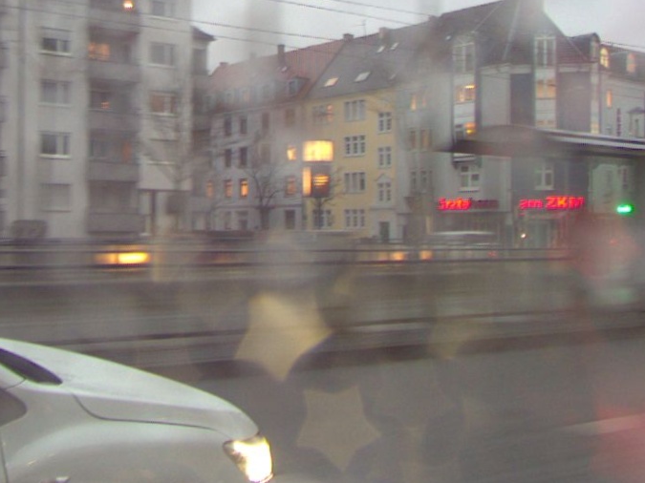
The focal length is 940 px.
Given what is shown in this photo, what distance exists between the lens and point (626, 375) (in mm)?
9733

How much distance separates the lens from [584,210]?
48.8 ft

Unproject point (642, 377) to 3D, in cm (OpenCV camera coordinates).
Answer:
(279, 118, 959)

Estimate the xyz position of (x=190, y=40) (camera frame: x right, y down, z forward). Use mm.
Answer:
(-8899, -13068, 62967)

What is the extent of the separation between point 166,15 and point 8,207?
48.1 feet

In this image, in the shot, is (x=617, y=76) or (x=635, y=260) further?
(x=617, y=76)

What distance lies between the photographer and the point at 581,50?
253ft

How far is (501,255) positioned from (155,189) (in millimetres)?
49354

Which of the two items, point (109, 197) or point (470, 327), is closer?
point (470, 327)

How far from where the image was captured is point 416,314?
12.6 metres

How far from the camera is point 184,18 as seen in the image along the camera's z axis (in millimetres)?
53423

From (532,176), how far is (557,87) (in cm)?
6458

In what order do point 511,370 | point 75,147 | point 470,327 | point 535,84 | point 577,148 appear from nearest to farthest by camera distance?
point 511,370
point 470,327
point 577,148
point 75,147
point 535,84

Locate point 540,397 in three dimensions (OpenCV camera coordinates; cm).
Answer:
(169, 122, 843)

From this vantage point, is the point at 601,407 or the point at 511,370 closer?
the point at 601,407

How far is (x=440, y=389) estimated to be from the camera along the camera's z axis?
834cm

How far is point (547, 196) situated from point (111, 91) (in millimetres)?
40142

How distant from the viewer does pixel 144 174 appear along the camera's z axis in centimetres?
5172

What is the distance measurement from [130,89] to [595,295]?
127ft

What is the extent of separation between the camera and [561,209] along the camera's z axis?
585 inches

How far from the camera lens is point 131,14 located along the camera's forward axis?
5007cm

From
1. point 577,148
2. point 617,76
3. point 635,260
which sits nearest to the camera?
point 577,148

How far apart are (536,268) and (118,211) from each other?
3864 centimetres
